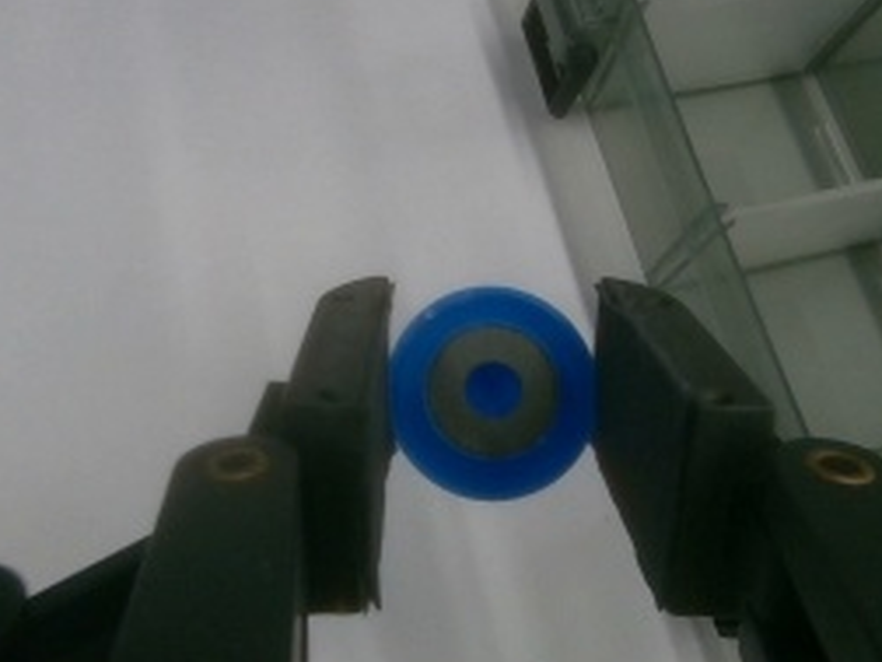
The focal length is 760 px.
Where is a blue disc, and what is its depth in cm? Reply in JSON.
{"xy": [491, 362], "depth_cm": 8.7}
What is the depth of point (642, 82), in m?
0.149
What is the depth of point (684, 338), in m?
0.080
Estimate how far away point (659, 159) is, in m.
0.146
